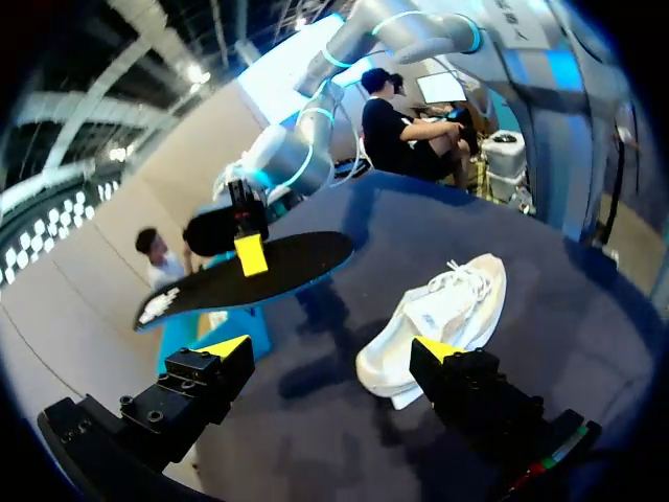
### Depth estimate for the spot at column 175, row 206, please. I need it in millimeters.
2029 mm.

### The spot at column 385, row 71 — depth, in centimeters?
114.2 cm.

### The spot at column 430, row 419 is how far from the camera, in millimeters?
225 mm.

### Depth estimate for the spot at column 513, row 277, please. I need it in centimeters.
29.9 cm.

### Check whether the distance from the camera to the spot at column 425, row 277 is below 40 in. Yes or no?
Yes.

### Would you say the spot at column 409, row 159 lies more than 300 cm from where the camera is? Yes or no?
No.

